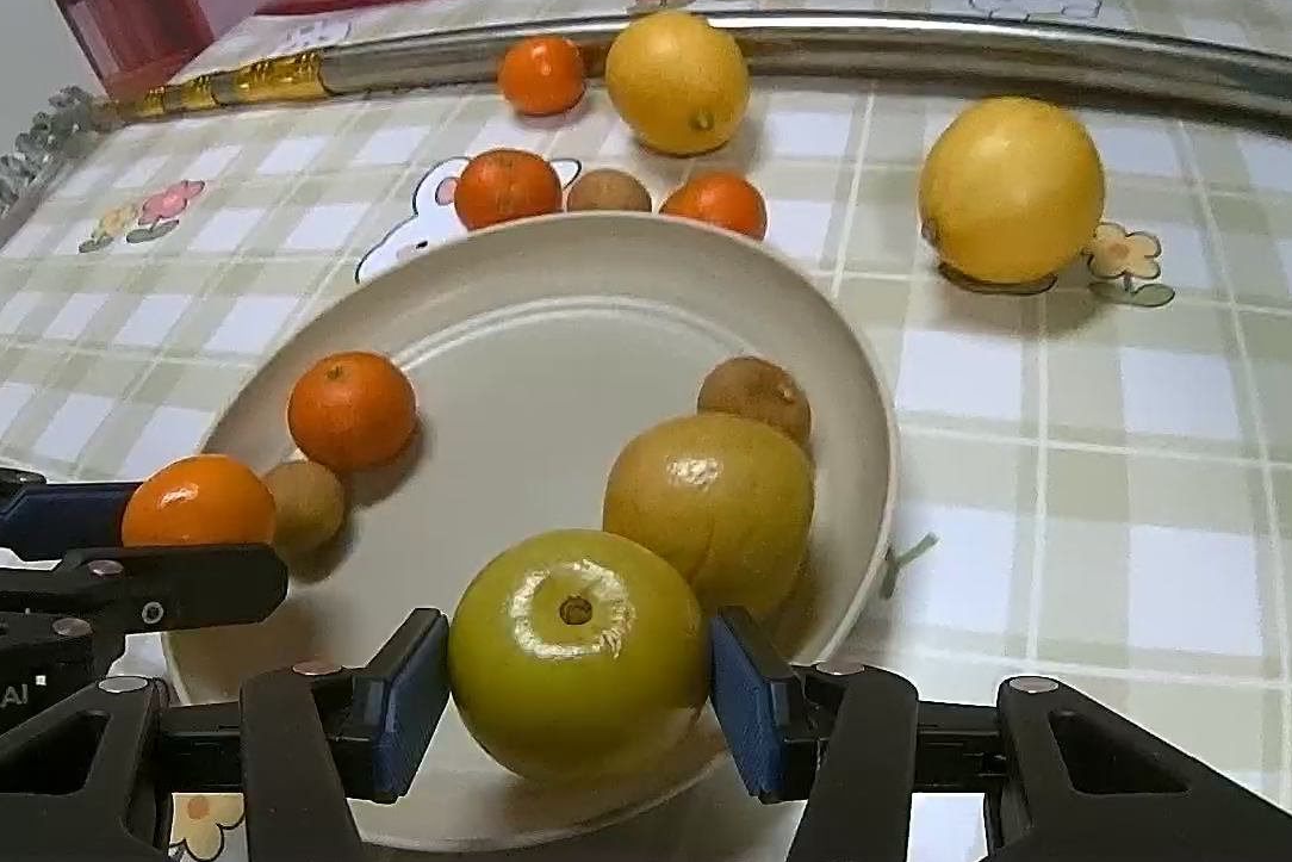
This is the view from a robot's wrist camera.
> How broad is the yellow-green apple at pixel (577, 668) (cm)? Round it. Digits only.
4
> Please give distance of the yellow-green apple at pixel (577, 668) from the orange at pixel (196, 500). [cm] Round it. Digits only.
13
> Estimate the distance from the camera to the orange at pixel (196, 500). [cm] Round it. Digits only.
21
> From this vantage point, how far off is the yellow-green apple at pixel (577, 668) (cm)? Round it. Digits only.
12
